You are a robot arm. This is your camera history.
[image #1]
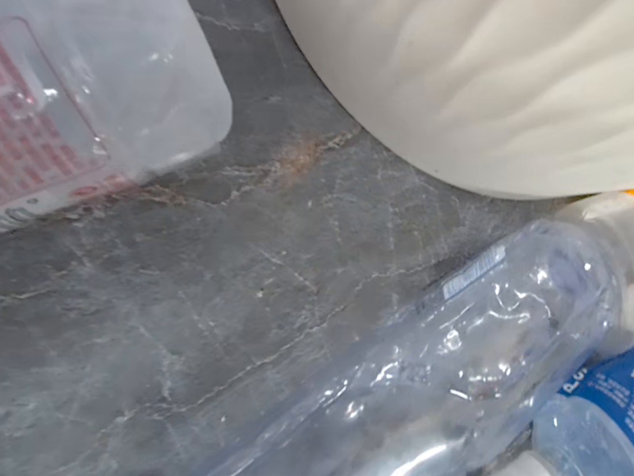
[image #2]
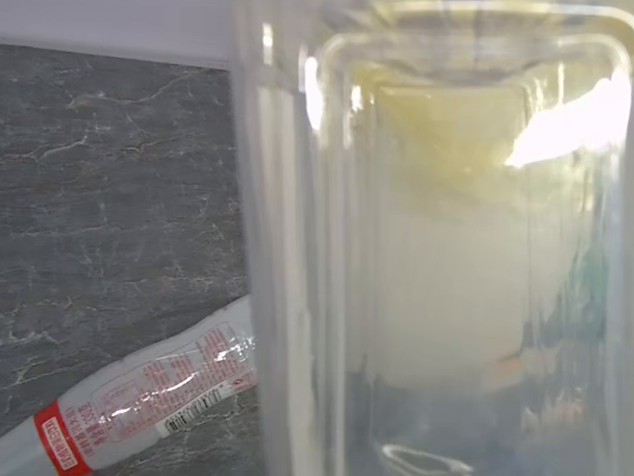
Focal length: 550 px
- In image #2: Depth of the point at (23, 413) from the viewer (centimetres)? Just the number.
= 42.8
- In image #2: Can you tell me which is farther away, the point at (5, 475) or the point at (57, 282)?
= point at (57, 282)
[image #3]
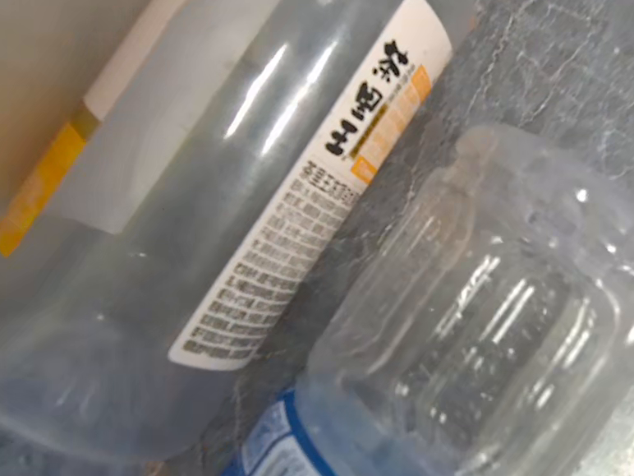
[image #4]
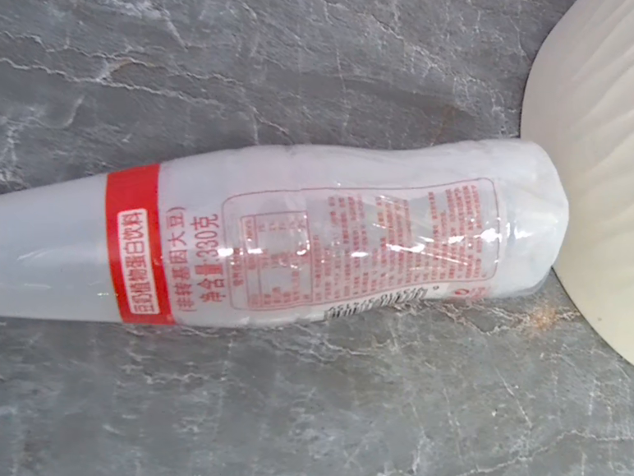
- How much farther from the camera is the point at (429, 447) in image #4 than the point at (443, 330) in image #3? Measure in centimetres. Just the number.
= 6.3
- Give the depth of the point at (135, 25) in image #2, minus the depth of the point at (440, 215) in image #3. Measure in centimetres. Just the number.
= 51.6
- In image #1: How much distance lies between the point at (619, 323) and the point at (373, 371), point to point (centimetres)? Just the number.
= 9.1
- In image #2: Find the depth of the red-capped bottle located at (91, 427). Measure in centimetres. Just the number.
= 37.3
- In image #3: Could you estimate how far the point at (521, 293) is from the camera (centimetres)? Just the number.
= 14.9
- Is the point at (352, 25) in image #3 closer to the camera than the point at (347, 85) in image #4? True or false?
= true
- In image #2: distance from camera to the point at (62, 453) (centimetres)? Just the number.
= 37.1
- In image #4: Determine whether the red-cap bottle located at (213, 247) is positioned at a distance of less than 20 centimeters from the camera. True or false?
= true
